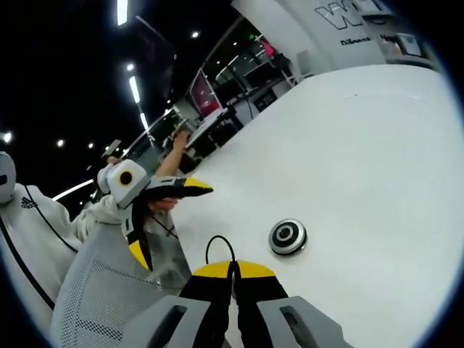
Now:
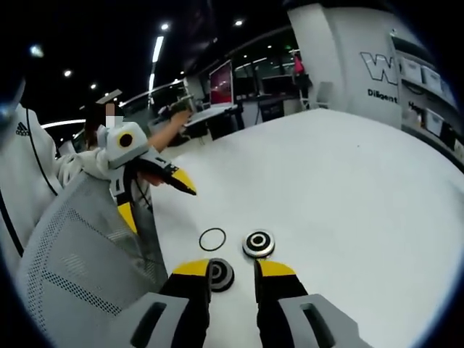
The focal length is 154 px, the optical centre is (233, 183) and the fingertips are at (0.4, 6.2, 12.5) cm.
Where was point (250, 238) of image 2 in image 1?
[276, 233]
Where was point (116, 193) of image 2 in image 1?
[127, 233]
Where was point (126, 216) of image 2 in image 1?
[137, 254]
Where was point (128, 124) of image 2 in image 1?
[123, 162]
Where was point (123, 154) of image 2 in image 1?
[128, 192]
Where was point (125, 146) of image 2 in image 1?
[127, 184]
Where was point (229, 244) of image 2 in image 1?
[257, 246]
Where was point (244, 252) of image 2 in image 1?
[273, 251]
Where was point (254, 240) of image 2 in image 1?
[281, 234]
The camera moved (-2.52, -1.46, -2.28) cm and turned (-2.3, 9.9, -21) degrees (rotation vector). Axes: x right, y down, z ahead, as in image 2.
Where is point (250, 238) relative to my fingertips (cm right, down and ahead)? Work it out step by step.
Match in image 1: (276, 233)
Lens distortion: small
Corrected for the turn = (276, 233) rotated by (2.3, -9.9, 21) degrees = (230, 232)
Parallax in x = 230 - 250 = -20 px
Pixels from centre = 230 - 233 = -3 px
Depth = (focal length * move right - pixels from centre * move ahead) / parallax = (154 * (-2.52) - (-3) * (-2.28)) / (-20) = (-388.08 - 6.84) / (-20) = -394.92 / (-20) = 19.7 cm
Right of the camera: about 2.2 cm
Down from the camera: about 7.4 cm
From the fingertips = (right, down, depth) - fingertips = (2.2, 7.4, 19.7) - (0.4, 6.2, 12.5) = (1.8, 1.2, 7.2) cm
Would closing now pinch that exact spot? no
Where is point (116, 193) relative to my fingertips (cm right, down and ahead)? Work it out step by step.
Match in image 1: (127, 233)
Lens distortion: significant, but it mostly cancels in the depth
Corrected for the turn = (127, 233) rotated by (2.3, -9.9, 21) degrees = (71, 181)
Parallax in x = 71 - 116 = -45 px
Pixels from centre = 71 - 233 = -162 px
Depth = (focal length * move right - pixels from centre * move ahead) / parallax = (154 * (-2.52) - (-162) * (-2.28)) / (-45) = (-388.08 - 369.36) / (-45) = -757.44 / (-45) = 16.8 cm
Right of the camera: about -16.4 cm
Down from the camera: about 1.3 cm
From the fingertips = (right, down, depth) - fingertips = (-16.4, 1.3, 16.8) - (0.4, 6.2, 12.5) = (-16.8, -4.9, 4.3) cm
Would closing now pinch that exact spot? no
